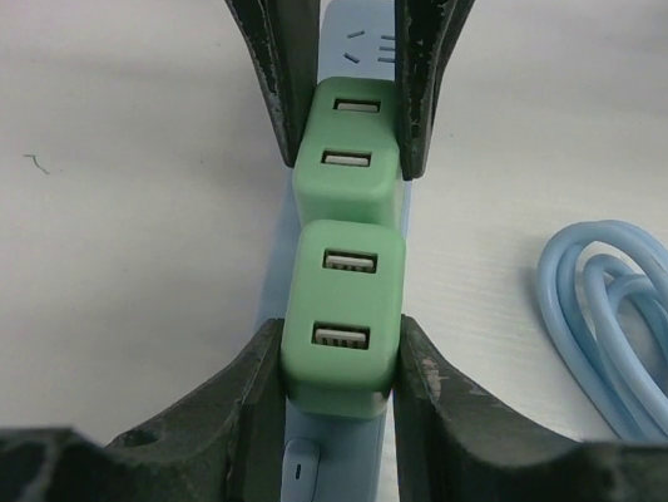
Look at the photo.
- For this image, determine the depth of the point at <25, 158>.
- Looks like 24.3 centimetres.
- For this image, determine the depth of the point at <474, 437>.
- Looks like 7.1 centimetres.
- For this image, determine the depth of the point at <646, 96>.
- Looks like 26.6 centimetres.
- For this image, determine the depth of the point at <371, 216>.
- Looks like 13.3 centimetres.
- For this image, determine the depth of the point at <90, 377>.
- Looks like 19.3 centimetres.
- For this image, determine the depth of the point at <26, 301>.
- Looks like 20.8 centimetres.
